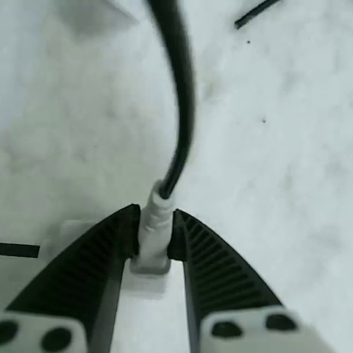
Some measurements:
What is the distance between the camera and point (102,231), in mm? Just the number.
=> 116
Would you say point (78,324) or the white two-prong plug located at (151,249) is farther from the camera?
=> white two-prong plug located at (151,249)
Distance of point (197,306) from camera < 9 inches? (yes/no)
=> Yes.
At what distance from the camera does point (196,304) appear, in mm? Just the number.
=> 89
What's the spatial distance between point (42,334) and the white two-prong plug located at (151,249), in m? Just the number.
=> 0.057
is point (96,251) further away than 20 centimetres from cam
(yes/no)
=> No.
